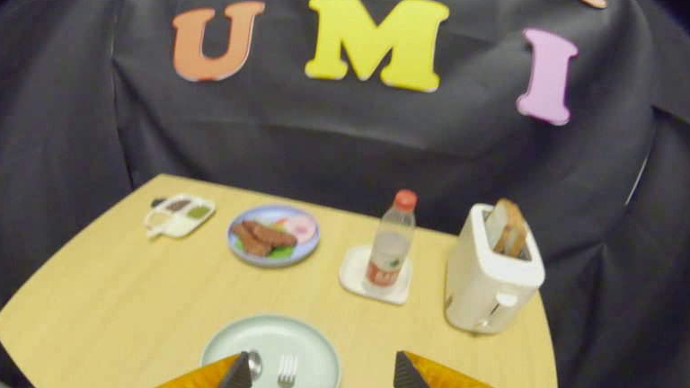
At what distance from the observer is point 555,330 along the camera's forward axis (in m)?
0.633

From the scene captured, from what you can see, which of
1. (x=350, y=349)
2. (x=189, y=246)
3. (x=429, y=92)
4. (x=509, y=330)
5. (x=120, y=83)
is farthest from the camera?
(x=120, y=83)

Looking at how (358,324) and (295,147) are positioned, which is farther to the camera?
(295,147)

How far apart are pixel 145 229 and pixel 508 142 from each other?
0.955 meters

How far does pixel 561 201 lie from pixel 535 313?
1.399 feet

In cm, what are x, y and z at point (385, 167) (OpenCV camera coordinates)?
(10.9, -8.3, 77.1)

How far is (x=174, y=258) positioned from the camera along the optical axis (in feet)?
1.676

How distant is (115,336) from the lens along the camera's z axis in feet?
0.982

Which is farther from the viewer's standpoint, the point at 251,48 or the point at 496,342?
the point at 251,48

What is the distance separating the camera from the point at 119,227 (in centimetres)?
57.2

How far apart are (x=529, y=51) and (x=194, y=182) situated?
3.488ft

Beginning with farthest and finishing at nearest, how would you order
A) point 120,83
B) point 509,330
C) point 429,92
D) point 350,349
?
point 120,83, point 429,92, point 509,330, point 350,349

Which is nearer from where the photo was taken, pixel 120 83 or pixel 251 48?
pixel 251 48

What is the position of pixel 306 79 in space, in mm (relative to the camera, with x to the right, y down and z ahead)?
(-93, -347, 698)

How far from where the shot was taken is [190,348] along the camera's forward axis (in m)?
0.328

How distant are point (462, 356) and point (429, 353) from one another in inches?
2.31

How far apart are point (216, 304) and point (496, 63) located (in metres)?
0.861

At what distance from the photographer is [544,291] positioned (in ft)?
2.458

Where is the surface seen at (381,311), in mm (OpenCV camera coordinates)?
(65, 227, 454)

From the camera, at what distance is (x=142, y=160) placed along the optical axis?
2.886ft

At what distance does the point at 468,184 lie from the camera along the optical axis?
0.742m

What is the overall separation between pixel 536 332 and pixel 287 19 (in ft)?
3.297

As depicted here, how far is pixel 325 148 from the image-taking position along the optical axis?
77.8cm
